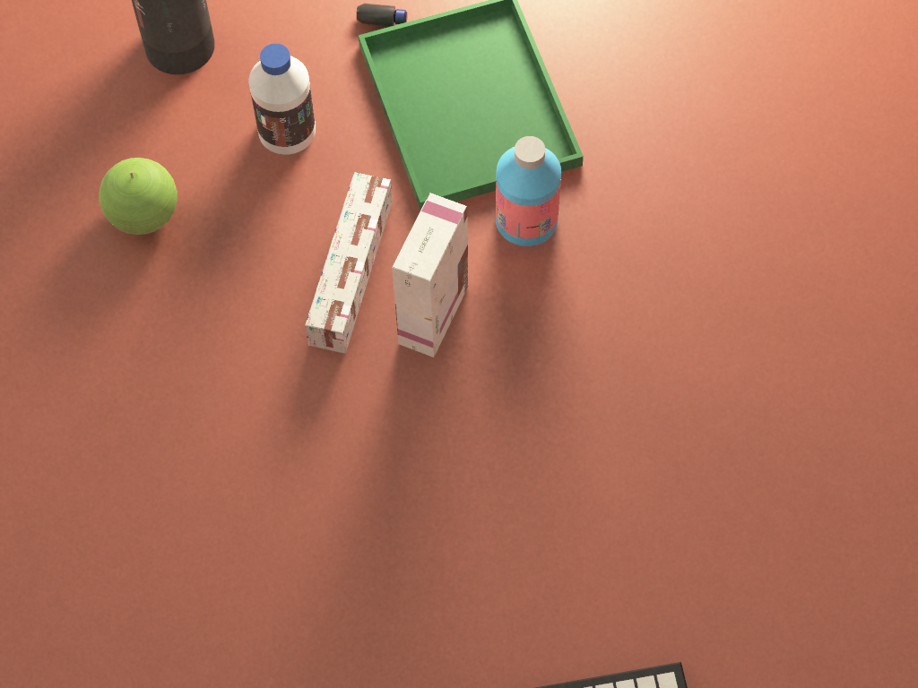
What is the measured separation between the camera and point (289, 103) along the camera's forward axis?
1.916 metres

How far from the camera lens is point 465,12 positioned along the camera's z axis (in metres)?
2.060

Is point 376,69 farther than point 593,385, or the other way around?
point 376,69

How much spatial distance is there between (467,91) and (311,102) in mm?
176

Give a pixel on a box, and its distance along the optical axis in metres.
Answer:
(349, 262), 1.886 metres

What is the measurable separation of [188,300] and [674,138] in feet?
1.761

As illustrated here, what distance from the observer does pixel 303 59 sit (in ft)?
6.731

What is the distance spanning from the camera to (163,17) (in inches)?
76.88

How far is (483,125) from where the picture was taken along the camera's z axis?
2.007 metres

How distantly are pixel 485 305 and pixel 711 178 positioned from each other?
0.917 ft

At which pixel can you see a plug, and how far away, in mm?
(380, 14), 2053 mm

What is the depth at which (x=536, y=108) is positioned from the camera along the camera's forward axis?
2.017 metres

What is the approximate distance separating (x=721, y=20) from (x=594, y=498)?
58.3 cm

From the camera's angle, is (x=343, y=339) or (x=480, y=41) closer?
(x=343, y=339)

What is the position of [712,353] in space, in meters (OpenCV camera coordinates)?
(0.252, 0.009, 1.887)

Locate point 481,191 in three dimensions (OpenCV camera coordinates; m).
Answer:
(0.024, -0.159, 1.967)

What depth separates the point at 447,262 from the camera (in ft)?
5.870

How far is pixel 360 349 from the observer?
6.209ft

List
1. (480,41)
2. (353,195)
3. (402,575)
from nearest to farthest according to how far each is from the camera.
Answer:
(402,575), (353,195), (480,41)
